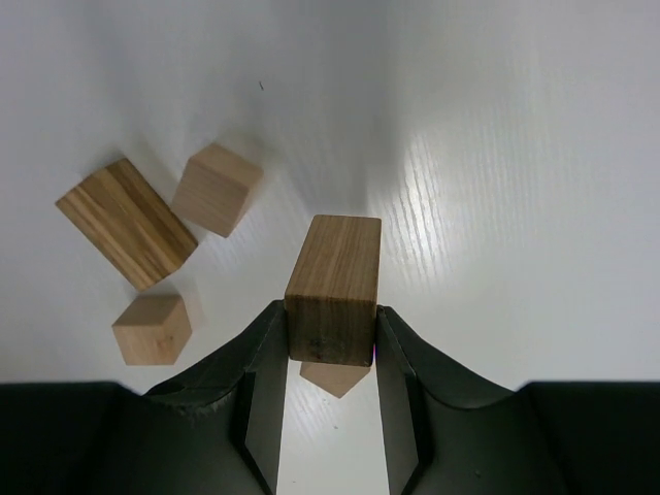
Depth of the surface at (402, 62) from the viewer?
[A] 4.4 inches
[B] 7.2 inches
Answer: B
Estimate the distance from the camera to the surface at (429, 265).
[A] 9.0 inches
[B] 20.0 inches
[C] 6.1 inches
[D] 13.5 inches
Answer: A
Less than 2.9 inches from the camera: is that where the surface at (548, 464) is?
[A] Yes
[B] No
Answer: A
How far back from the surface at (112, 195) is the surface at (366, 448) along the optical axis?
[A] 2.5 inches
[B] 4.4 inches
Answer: B
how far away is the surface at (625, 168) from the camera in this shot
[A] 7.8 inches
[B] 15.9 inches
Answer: A
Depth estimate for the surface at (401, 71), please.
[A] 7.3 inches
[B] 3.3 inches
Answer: A
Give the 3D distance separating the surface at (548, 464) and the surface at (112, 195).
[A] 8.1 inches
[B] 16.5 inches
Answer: A
